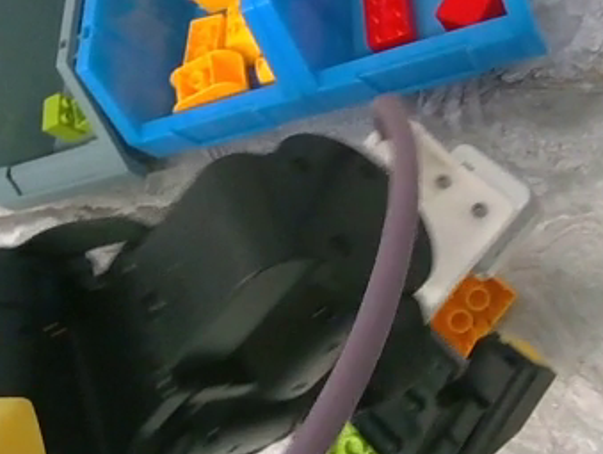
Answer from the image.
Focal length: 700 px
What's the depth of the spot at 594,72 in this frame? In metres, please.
0.406 m
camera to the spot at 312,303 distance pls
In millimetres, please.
184 mm
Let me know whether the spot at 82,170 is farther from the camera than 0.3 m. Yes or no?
Yes
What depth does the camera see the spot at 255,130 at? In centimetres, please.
49.9 cm
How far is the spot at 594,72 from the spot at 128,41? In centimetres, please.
33.2 cm
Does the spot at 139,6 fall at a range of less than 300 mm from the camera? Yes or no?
No
